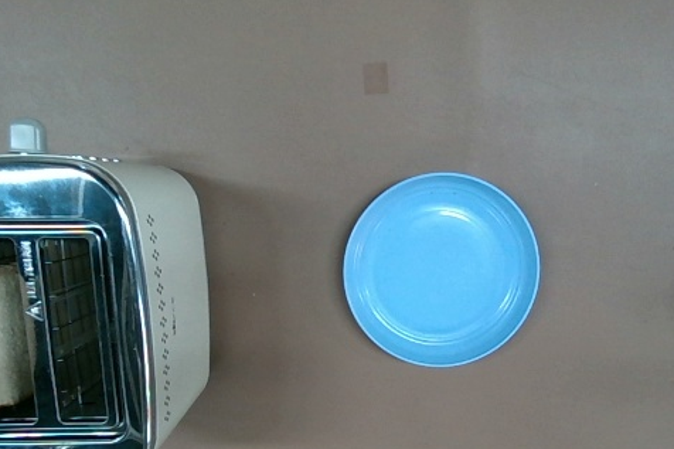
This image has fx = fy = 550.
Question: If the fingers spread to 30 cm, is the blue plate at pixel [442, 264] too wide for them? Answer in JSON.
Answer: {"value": false}

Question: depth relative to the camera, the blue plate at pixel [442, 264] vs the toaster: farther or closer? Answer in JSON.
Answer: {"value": "farther"}

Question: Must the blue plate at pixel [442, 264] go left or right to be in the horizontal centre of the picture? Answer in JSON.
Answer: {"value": "left"}

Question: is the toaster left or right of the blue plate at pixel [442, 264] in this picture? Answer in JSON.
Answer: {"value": "left"}

